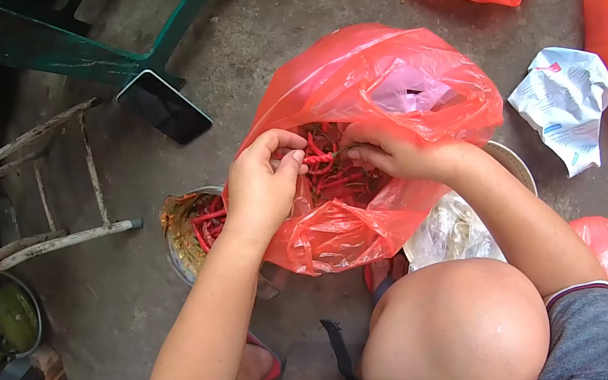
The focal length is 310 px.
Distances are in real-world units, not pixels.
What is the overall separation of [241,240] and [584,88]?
53.8 cm

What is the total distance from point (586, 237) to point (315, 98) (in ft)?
1.639

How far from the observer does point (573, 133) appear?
0.340 metres

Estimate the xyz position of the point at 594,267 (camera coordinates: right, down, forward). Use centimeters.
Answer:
(26.8, 5.6, 18.1)

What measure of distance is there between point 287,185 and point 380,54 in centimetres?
16.0

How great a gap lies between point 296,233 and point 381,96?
17.0cm

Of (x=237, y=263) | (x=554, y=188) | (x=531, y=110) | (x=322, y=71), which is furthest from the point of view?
(x=554, y=188)

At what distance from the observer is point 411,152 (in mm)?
271

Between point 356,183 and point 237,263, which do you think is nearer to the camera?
point 237,263

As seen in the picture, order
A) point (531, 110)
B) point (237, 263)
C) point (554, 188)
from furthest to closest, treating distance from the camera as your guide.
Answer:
point (554, 188) > point (531, 110) > point (237, 263)

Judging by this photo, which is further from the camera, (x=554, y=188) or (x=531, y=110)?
(x=554, y=188)

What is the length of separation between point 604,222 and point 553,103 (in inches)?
9.67

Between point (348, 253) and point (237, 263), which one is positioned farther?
point (348, 253)

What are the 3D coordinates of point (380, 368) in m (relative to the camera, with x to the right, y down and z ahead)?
(0.059, 0.136, 0.203)

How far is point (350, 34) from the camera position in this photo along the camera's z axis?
1.149 feet

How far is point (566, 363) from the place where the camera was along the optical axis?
4.94 inches

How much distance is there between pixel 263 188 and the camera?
0.875ft

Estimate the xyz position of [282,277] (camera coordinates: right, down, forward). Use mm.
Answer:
(-29, 111, 382)

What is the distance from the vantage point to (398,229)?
316 millimetres

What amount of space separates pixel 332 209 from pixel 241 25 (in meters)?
0.364

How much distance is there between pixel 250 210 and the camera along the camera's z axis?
0.853 feet

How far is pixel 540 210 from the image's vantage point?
0.735 ft

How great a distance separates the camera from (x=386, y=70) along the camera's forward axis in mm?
263
